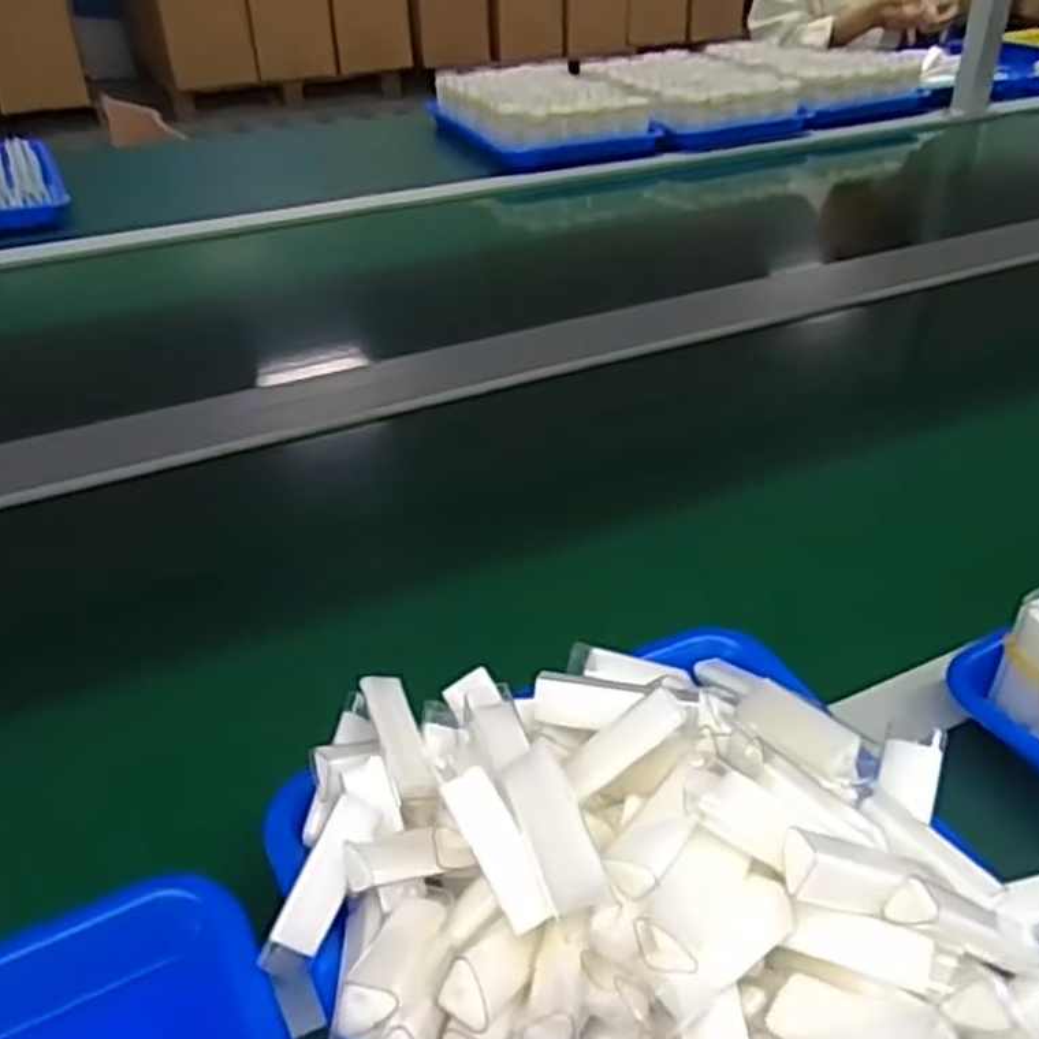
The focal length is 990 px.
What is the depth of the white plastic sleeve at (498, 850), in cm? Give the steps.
Edge pixels: (459, 775), (540, 924)
Real size ≈ 5.7 cm
Size in pixels = √((540 − 459)² + (924 − 775)²) = 170 px
Depth = focal length × real size / size in pixels = 990 × 5.7 / 170 = 33.2 cm
